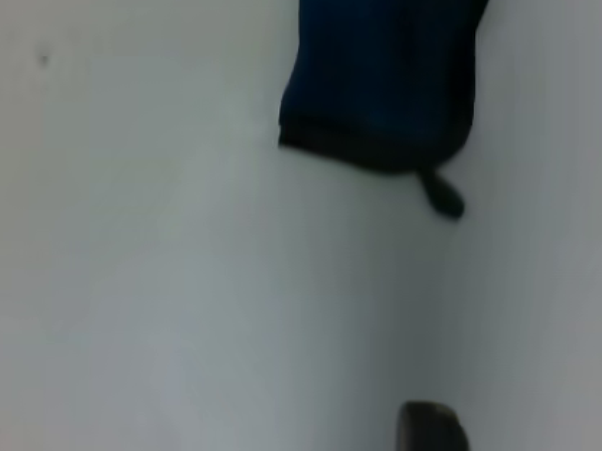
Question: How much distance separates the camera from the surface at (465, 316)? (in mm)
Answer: 465 mm

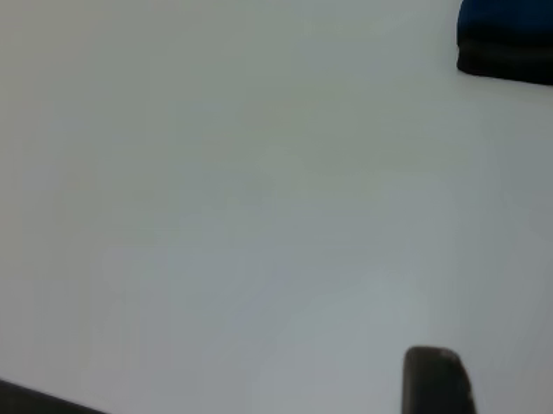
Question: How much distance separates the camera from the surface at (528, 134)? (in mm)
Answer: 402 mm

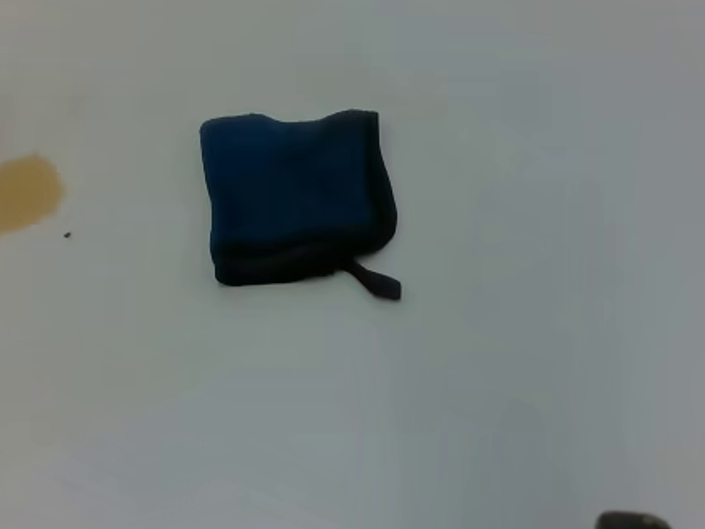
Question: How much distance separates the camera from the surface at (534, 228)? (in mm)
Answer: 573 mm

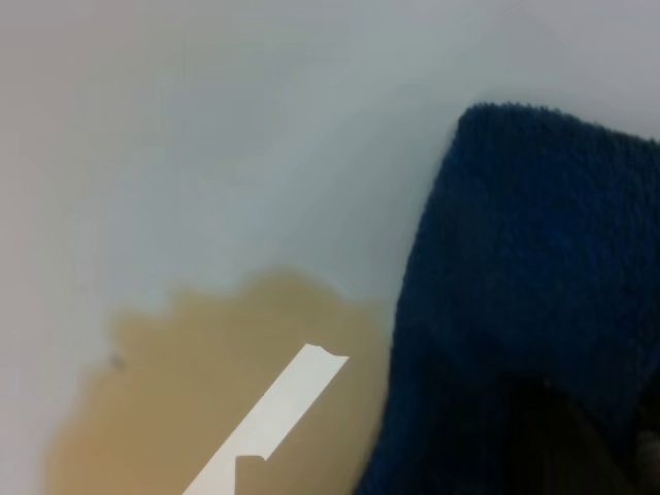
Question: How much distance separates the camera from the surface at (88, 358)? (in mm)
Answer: 129 mm

